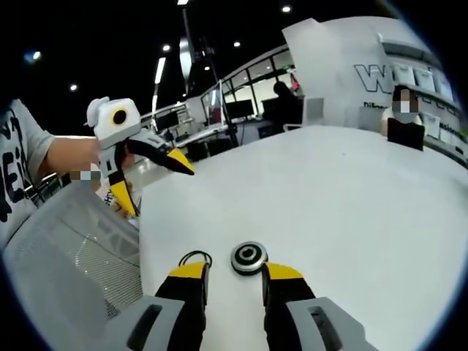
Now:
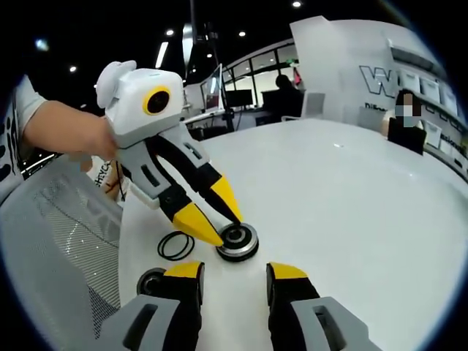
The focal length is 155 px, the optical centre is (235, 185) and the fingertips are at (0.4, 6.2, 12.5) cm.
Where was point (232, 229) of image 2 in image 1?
[245, 248]
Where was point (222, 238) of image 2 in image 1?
[236, 256]
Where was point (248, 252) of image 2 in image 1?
[259, 267]
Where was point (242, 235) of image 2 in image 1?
[253, 253]
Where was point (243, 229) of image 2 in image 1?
[254, 247]
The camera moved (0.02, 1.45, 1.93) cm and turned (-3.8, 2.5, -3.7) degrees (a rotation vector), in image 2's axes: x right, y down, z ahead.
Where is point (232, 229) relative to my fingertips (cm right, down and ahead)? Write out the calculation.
Match in image 1: (245, 248)
Lens distortion: small
Without the rotation = (245, 248) rotated by (3.8, -2.5, 3.7) degrees = (234, 237)
Shift in y = 237 - 229 = 8 px, too small to triangulate
Depth by eye ~ 15.2 cm
Right of the camera ~ -0.3 cm
Down from the camera ~ 4.5 cm
From the fingertips = (right, down, depth) - fingertips = (-0.3, 4.5, 15.2) - (0.4, 6.2, 12.5) = (-0.7, -1.7, 2.7) cm
If I closed now, would that point be between the fingertips? no
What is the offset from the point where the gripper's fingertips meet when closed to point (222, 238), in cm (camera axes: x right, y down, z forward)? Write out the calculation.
Match in image 1: (236, 256)
Lens distortion: small
Without the rotation = (236, 256) rotated by (3.8, -2.5, 3.7) degrees = (225, 244)
Shift in y = 244 - 238 = 6 px, too small to triangulate
Depth by eye ~ 14.3 cm
Right of the camera ~ -1.3 cm
Down from the camera ~ 5.1 cm
From the fingertips = (right, down, depth) - fingertips = (-1.3, 5.1, 14.3) - (0.4, 6.2, 12.5) = (-1.7, -1.1, 1.8) cm
If I closed now, would that point be between the fingertips? no
